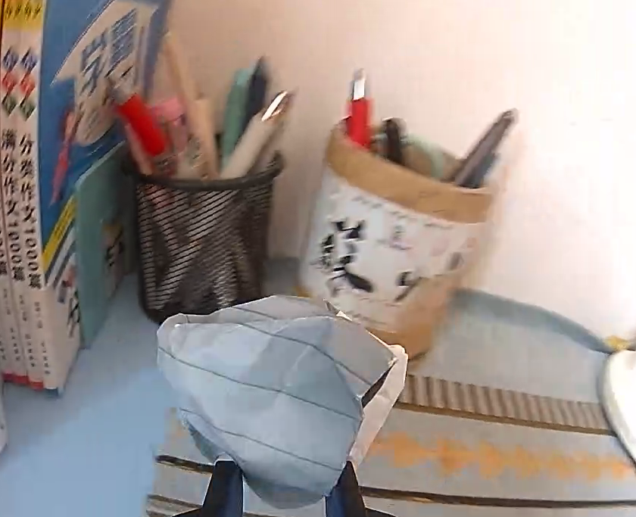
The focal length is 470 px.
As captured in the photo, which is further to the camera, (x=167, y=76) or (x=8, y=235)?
(x=167, y=76)

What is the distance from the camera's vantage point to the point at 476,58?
26.4 centimetres

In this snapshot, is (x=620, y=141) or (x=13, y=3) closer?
(x=13, y=3)

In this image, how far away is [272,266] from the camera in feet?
1.078

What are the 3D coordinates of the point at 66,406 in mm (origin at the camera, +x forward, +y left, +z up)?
(196, 124, -69)

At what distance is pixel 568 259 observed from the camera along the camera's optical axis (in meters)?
0.329

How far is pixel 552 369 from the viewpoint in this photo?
0.312 metres

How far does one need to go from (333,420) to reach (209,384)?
1.16 inches

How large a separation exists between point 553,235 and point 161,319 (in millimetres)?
281

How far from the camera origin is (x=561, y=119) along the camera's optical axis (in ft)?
0.914

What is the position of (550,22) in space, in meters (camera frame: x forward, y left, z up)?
(0.247, -0.149, 0.160)

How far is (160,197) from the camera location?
0.230m

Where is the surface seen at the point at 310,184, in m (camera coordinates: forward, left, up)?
(0.309, 0.005, 0.050)

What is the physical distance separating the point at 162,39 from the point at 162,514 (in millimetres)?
256

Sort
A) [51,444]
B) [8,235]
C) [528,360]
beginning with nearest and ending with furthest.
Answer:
[8,235]
[51,444]
[528,360]

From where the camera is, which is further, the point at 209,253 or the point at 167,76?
the point at 209,253

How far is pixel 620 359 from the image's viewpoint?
1.045 feet

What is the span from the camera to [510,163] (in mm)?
297

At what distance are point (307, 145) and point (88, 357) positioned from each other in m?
0.184

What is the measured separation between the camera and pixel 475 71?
26.8cm

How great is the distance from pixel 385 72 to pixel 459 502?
0.805ft

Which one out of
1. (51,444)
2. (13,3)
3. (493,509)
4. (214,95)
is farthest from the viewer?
(214,95)

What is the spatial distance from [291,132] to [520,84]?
0.153 meters
